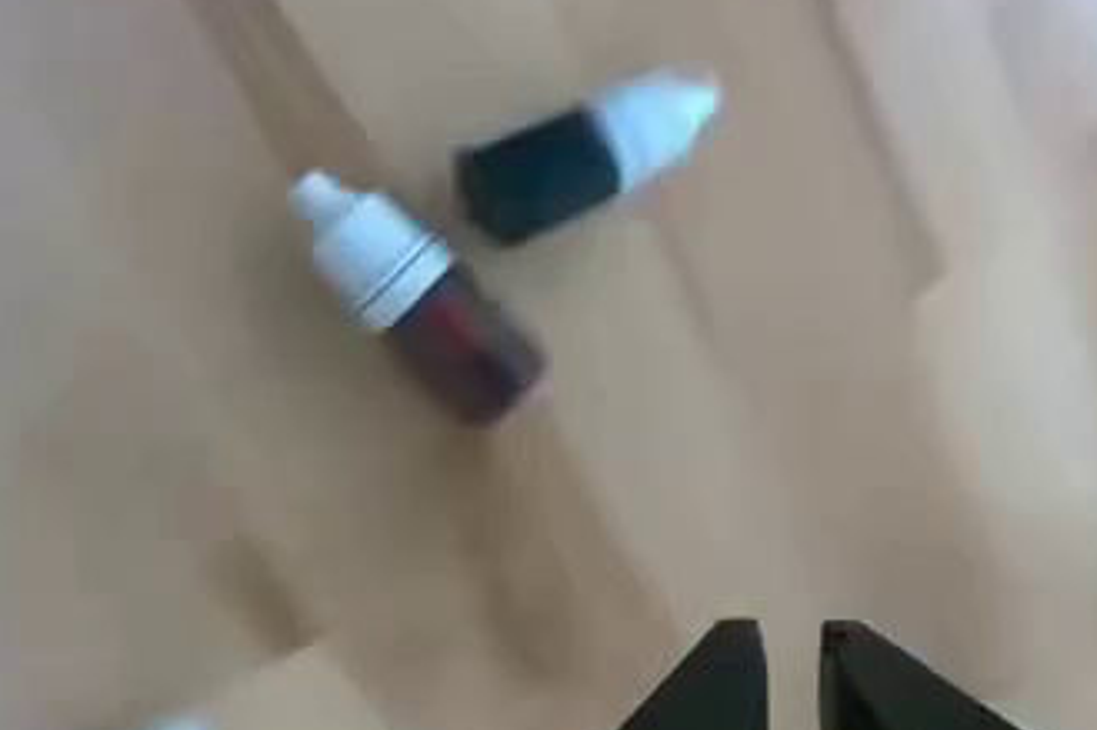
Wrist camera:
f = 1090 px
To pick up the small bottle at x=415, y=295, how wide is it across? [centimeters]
I'd say 1.8 cm.
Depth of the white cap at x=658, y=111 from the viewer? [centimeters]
19.0 cm or so.
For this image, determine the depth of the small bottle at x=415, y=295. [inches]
It's about 7.0 in away.
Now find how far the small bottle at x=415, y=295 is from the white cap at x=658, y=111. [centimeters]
5.4 cm
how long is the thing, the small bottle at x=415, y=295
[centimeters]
Estimated 5.0 cm.
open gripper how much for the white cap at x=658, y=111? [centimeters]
Around 1.5 cm, I'd say.
